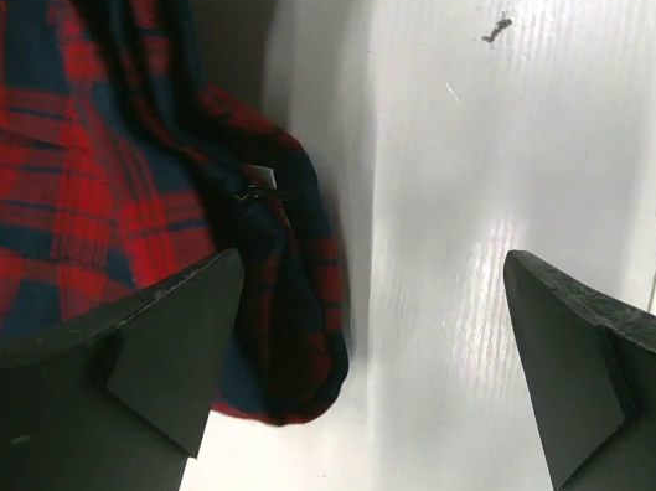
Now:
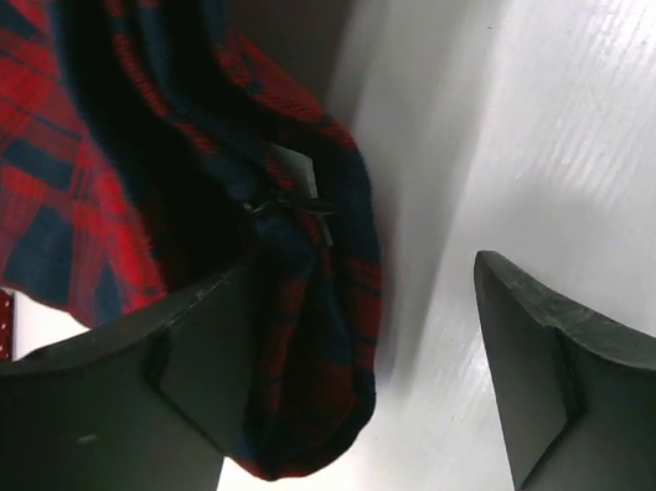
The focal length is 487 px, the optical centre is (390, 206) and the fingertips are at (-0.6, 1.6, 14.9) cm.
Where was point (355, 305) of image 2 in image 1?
[318, 278]
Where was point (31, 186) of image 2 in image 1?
[11, 265]
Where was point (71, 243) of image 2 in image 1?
[58, 303]
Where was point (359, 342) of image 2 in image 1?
[326, 306]
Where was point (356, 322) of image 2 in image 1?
[321, 291]
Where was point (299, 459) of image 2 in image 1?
[298, 410]
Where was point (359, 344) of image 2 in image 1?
[326, 307]
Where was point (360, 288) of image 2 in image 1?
[320, 263]
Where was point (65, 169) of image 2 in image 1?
[44, 239]
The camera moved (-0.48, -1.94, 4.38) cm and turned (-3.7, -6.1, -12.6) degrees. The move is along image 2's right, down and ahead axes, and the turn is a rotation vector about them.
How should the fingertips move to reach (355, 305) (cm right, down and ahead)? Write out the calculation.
Same point in image 1: (318, 278)
Lens distortion: small
With the camera's turn undone = (318, 278) rotated by (3.7, 6.1, 12.6) degrees = (360, 234)
Disparity in y = 234 - 305 = -71 px
Pixels from centre = 234 - 206 = 28 px
Depth = (focal length * move down - pixels from centre * move ahead) / disparity = (487 * (-1.94) - 28 * 4.38) / (-71) = (-944.78 - 122.64) / (-71) = -1067.42 / (-71) = 15.0 cm
Right of the camera = (x - centre x) * depth / focal length = (355 - 390) * 15.0 / 487 = -1.1 cm
Down from the camera = (y - centre y) * depth / focal length = (305 - 206) * 15.0 / 487 = 3.0 cm
Offset = (right, down, depth) - fingertips = (-1.1, 3.0, 15.0) - (-0.6, 1.6, 14.9) = (-0.5, 1.4, 0.1) cm
If I closed now, would that point be between the fingertips? maybe
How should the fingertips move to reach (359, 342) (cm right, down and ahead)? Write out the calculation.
Same point in image 1: (326, 306)
Lens distortion: small
With the camera's turn undone = (326, 306) rotated by (3.7, 6.1, 12.6) degrees = (362, 263)
Disparity in y = 263 - 342 = -79 px
Pixels from centre = 263 - 206 = 57 px
Depth = (focal length * move down - pixels from centre * move ahead) / disparity = (487 * (-1.94) - 57 * 4.38) / (-79) = (-944.78 - 249.66) / (-79) = -1194.44 / (-79) = 15.1 cm
Right of the camera = (x - centre x) * depth / focal length = (359 - 390) * 15.1 / 487 = -1.0 cm
Down from the camera = (y - centre y) * depth / focal length = (342 - 206) * 15.1 / 487 = 4.2 cm
Offset = (right, down, depth) - fingertips = (-1.0, 4.2, 15.1) - (-0.6, 1.6, 14.9) = (-0.4, 2.6, 0.2) cm
If I closed now, would that point be between the fingertips? no
